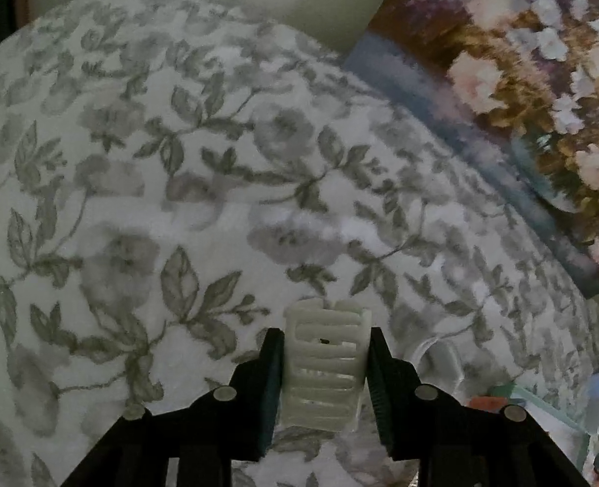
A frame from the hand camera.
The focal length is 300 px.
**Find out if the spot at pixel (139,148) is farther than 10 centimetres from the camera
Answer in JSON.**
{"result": true}

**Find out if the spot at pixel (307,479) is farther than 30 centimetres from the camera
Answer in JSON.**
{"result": false}

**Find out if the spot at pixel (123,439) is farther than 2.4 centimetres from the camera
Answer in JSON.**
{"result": true}

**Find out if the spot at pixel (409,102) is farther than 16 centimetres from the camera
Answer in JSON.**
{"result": true}

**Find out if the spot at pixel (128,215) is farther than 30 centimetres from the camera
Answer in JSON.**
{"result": false}

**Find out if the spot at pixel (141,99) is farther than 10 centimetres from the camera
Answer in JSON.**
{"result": true}

